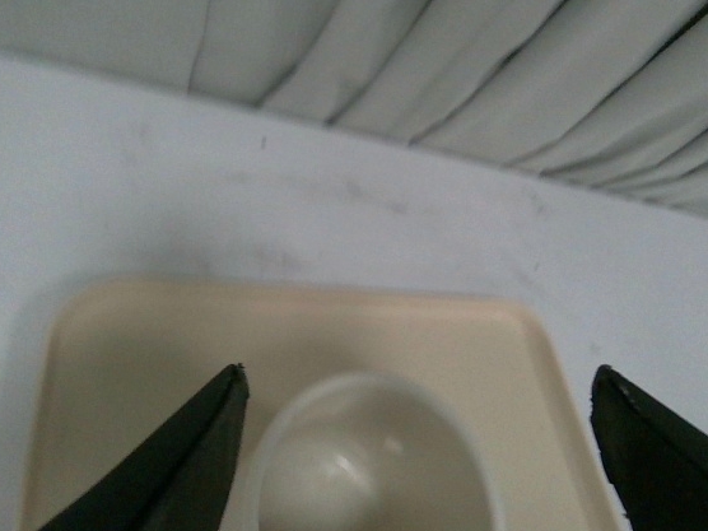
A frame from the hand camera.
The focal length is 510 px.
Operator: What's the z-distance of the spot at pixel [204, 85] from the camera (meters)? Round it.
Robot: 0.34 m
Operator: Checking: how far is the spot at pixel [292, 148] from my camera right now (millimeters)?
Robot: 361 mm
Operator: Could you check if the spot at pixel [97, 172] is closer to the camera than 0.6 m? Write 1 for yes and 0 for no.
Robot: 1
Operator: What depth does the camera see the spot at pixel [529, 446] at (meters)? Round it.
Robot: 0.31 m
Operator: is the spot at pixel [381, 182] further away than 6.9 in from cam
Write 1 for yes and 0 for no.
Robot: 1
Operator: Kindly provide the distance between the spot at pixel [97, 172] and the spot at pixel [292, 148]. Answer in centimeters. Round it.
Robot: 13 cm
